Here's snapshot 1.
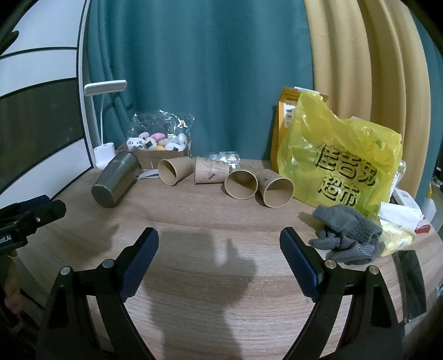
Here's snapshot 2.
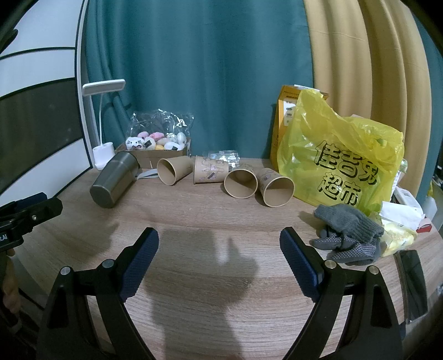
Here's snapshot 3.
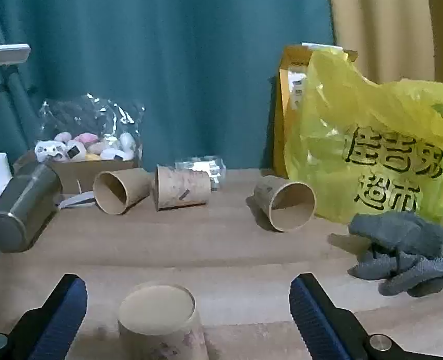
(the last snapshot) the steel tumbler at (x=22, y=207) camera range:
37 centimetres
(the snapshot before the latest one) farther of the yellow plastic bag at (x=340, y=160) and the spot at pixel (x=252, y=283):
The yellow plastic bag at (x=340, y=160)
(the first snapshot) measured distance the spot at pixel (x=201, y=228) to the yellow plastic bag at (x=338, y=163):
33 centimetres
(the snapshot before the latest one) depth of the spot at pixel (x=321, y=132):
32 centimetres
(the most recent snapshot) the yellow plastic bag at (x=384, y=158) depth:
42 centimetres
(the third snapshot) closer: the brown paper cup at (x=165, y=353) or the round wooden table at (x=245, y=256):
The brown paper cup
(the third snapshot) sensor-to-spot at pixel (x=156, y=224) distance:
46 centimetres
